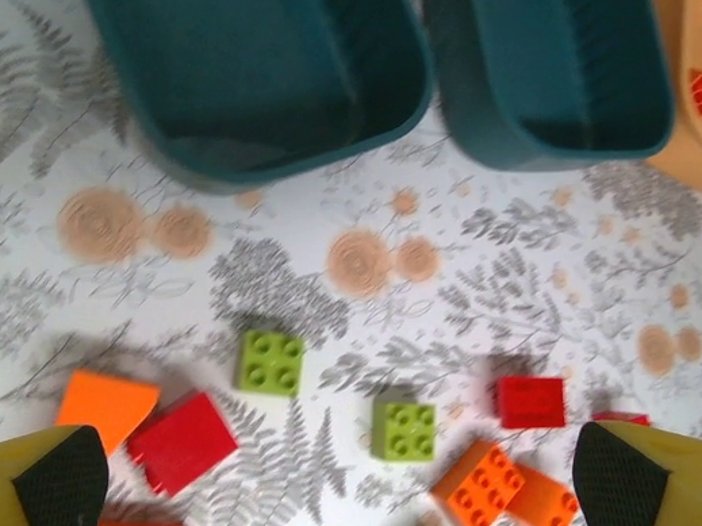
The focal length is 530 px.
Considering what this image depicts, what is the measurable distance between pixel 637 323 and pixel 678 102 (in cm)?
16.7

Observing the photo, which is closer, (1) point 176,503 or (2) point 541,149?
(1) point 176,503

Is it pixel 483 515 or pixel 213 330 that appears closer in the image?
pixel 213 330

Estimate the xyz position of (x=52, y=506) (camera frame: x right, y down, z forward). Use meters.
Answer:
(-0.045, 0.036, 0.077)

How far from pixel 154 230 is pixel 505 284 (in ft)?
0.763

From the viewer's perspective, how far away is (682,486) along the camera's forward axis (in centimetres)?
6.8

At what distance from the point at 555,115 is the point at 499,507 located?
0.936ft

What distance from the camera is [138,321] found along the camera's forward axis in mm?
267

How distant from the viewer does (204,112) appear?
0.297 metres

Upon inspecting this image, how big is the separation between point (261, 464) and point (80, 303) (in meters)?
0.126

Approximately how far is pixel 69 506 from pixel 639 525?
3.39 inches

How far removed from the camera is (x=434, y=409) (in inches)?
12.16

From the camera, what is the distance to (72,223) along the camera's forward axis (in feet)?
0.856

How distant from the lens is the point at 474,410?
1.121 ft

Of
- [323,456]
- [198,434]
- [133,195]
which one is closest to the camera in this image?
[198,434]

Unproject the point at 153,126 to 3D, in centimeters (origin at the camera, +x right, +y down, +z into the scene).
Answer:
(-8.5, -5.8, 22.1)

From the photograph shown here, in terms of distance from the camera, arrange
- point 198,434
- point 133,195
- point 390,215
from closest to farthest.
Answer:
point 198,434
point 133,195
point 390,215

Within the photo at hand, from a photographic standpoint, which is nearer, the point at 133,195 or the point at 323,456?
the point at 133,195

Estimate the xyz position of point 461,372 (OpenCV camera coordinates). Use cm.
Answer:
(7.1, 7.0, 34.2)

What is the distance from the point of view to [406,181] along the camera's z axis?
349 millimetres

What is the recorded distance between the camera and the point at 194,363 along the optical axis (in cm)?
27.5

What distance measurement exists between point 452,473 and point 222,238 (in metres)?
0.196

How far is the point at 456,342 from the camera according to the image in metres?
0.344
